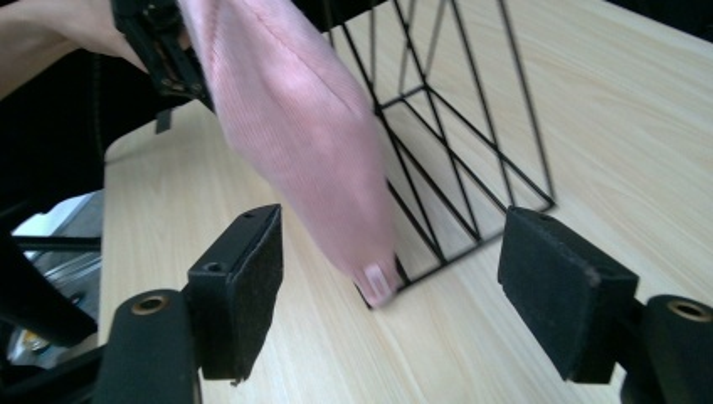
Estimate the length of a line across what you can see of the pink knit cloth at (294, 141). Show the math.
Actual size ≈ 6.4 cm
Endpoints: (259, 169), (361, 91)
Apparent size = √((361 - 259)² + (169 - 91)²) = 128 px
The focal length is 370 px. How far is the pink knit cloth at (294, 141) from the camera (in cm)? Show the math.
Depth = focal length × actual size / apparent size = 370 × 6.4 / 128 = 18.5 cm
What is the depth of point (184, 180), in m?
0.407
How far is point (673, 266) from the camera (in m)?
0.234
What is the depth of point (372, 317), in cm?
26.5
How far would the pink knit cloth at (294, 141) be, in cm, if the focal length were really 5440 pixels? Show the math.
Depth = focal length × actual size / apparent size = 5440 × 6.4 / 128 = 272.0 cm
